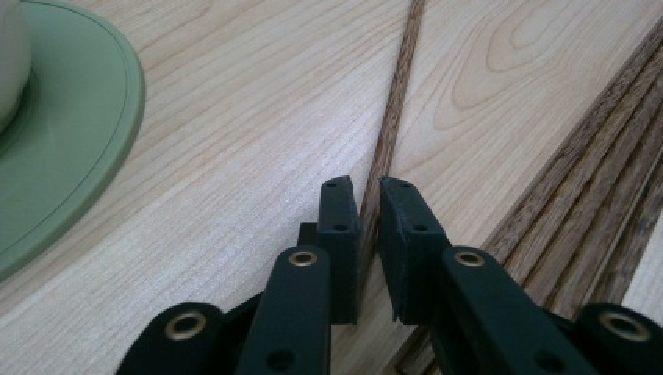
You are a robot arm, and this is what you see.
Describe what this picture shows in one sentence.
A black gripper reaches over a light wood-grain table around a thin brown stick, with more brown sticks on the right and a round green saucer-like object holding a pale item on the left.
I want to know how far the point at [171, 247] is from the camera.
10.9 cm
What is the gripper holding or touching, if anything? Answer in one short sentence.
The gripper's jaws are around a thin brown stick.
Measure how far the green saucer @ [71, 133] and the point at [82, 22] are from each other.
6.8 cm
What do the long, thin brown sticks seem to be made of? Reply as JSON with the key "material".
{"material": "wood"}
